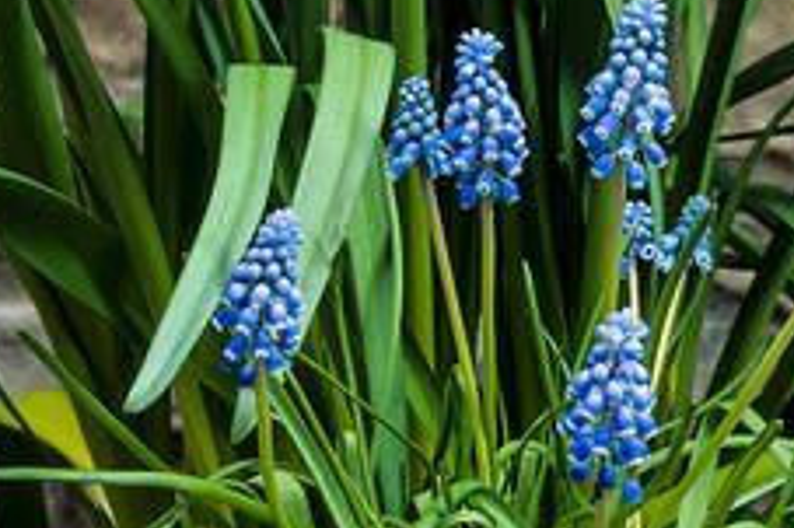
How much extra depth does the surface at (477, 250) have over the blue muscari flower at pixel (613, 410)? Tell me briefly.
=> Depth difference is 16.9 cm.
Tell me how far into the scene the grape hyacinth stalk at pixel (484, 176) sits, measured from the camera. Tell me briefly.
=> Somewhere near 82.6 cm.
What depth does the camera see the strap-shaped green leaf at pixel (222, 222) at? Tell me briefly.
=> Maybe 77.9 cm.
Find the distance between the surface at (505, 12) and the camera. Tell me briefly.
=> Depth: 92.0 cm.
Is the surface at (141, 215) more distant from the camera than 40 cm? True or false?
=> true
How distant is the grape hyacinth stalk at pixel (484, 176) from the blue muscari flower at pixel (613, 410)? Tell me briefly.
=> I'd say 9.3 cm.
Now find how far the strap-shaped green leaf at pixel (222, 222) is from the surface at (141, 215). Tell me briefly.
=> Close to 10.5 cm.
